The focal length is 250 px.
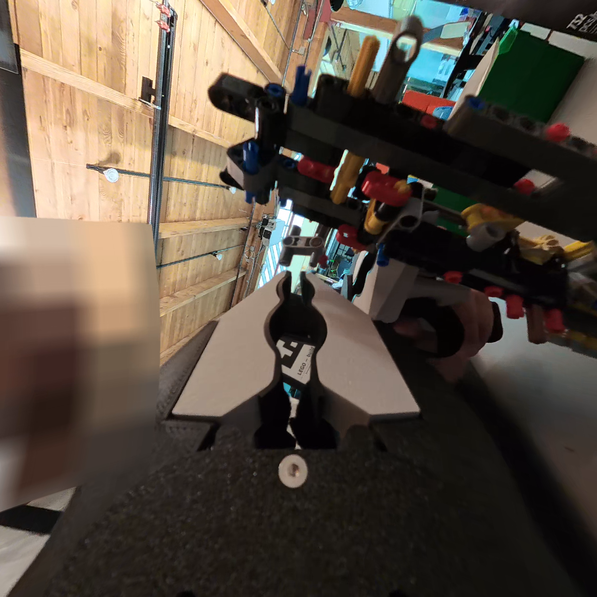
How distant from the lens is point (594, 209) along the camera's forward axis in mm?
81

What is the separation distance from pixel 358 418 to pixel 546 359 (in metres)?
0.221

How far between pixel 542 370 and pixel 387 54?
9.51 inches

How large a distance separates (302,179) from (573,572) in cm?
21.7

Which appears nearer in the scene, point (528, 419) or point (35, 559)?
point (35, 559)

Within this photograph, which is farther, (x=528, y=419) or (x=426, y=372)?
(x=528, y=419)

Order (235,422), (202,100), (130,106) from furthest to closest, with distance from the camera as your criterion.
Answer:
1. (202,100)
2. (130,106)
3. (235,422)

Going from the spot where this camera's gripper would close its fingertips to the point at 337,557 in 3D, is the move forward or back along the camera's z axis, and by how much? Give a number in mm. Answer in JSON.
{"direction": "back", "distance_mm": 113}

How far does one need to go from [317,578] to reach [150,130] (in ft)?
12.094

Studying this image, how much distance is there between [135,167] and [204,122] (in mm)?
1238

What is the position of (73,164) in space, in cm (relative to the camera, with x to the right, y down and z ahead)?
(-199.0, -118.0, 221.3)

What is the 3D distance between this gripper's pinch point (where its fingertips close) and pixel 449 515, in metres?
0.124

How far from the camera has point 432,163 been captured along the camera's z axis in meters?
0.082

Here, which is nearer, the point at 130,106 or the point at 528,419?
the point at 528,419

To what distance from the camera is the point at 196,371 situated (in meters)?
0.075

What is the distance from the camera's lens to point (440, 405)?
66 millimetres

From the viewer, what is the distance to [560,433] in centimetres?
16.2

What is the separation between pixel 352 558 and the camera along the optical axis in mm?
39

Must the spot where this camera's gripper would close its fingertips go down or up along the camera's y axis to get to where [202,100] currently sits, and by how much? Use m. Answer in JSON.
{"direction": "up", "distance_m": 2.517}

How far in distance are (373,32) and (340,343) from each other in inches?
234.44

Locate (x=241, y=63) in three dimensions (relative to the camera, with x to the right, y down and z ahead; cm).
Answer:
(-81.1, -333.6, 356.1)

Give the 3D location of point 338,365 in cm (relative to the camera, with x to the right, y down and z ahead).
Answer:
(1.2, 2.1, 7.7)

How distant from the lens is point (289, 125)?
8.4 cm

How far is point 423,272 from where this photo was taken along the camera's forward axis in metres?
0.133

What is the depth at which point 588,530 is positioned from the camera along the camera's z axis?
129mm

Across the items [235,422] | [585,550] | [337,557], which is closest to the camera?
[337,557]

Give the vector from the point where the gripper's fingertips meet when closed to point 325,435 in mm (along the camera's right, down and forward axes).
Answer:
(26, 141, 78)
